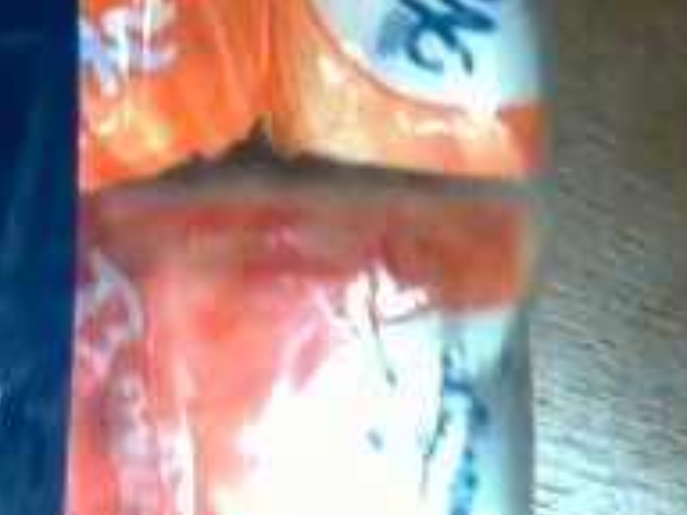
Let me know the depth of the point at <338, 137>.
9.3 centimeters

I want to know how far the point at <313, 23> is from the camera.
8.6 centimeters

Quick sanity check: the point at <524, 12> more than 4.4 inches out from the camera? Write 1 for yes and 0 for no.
0

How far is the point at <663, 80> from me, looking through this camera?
15.9 centimeters

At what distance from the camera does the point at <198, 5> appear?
8.4 centimeters

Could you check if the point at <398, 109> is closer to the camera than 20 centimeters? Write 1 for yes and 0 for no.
1

